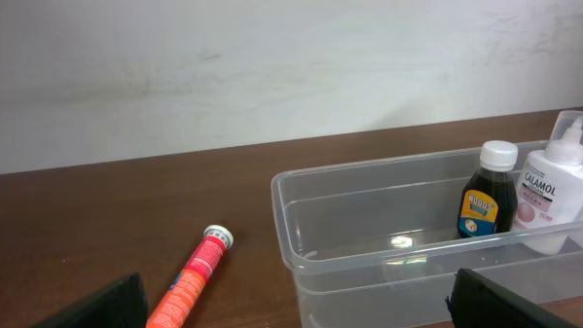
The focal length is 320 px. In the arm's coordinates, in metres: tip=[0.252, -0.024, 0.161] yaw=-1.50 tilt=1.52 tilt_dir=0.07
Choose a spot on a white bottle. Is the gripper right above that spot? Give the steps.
White bottle: pixel (557, 178)
Going straight down, the gripper lands: below the picture
Offset right in the picture ≈ 0.240 m
Offset up in the picture ≈ 0.193 m
Picture right, in the arm's axes = (cos(yaw), sin(yaw)) = (cos(-1.50), sin(-1.50)) = (0.071, -0.997)
Picture up, in the arm's axes = (-sin(yaw), cos(yaw)) = (0.997, 0.071)
Move = offset right × picture right + offset up × picture up = 0.240 × (0.071, -0.997) + 0.193 × (0.997, 0.071) = (0.209, -0.226) m
Target = tip + move = (0.252, -0.024) + (0.209, -0.226) = (0.461, -0.250) m
Length of the move = √(0.209² + (-0.226)²) = 0.308 m
Lined up (within 0.02 m)? 0.308 ≥ 0.02, so no
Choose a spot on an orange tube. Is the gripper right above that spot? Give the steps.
Orange tube: pixel (165, 321)
Going straight down, the gripper lands: below the picture
Offset right in the picture ≈ -0.119 m
Offset up in the picture ≈ 0.102 m
Picture right, in the arm's axes = (cos(yaw), sin(yaw)) = (cos(-1.50), sin(-1.50)) = (0.071, -0.997)
Picture up, in the arm's axes = (-sin(yaw), cos(yaw)) = (0.997, 0.071)
Move = offset right × picture right + offset up × picture up = -0.119 × (0.071, -0.997) + 0.102 × (0.997, 0.071) = (0.093, 0.126) m
Target = tip + move = (0.252, -0.024) + (0.093, 0.126) = (0.345, 0.102) m
Length of the move = √(0.093² + 0.126²) = 0.157 m
Lined up (within 0.02 m)? 0.157 ≥ 0.02, so no
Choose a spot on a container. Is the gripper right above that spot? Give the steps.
Container: pixel (373, 227)
Going straight down, the gripper lands: below the picture
Offset right in the picture ≈ 0.074 m
Offset up in the picture ≈ 0.220 m
Picture right, in the arm's axes = (cos(yaw), sin(yaw)) = (cos(-1.50), sin(-1.50)) = (0.071, -0.997)
Picture up, in the arm's axes = (-sin(yaw), cos(yaw)) = (0.997, 0.071)
Move = offset right × picture right + offset up × picture up = 0.074 × (0.071, -0.997) + 0.220 × (0.997, 0.071) = (0.225, -0.058) m
Target = tip + move = (0.252, -0.024) + (0.225, -0.058) = (0.477, -0.082) m
Length of the move = √(0.225² + (-0.058)²) = 0.232 m
Lined up (within 0.02 m)? 0.232 ≥ 0.02, so no
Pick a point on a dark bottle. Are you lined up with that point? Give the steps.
Dark bottle: pixel (488, 207)
Going straight down, the gripper lands: below the picture
Offset right in the picture ≈ 0.183 m
Offset up in the picture ≈ 0.197 m
Picture right, in the arm's axes = (cos(yaw), sin(yaw)) = (cos(-1.50), sin(-1.50)) = (0.071, -0.997)
Picture up, in the arm's axes = (-sin(yaw), cos(yaw)) = (0.997, 0.071)
Move = offset right × picture right + offset up × picture up = 0.183 × (0.071, -0.997) + 0.197 × (0.997, 0.071) = (0.209, -0.168) m
Target = tip + move = (0.252, -0.024) + (0.209, -0.168) = (0.461, -0.192) m
Length of the move = √(0.209² + (-0.168)²) = 0.268 m
Lined up (within 0.02 m)? 0.268 ≥ 0.02, so no
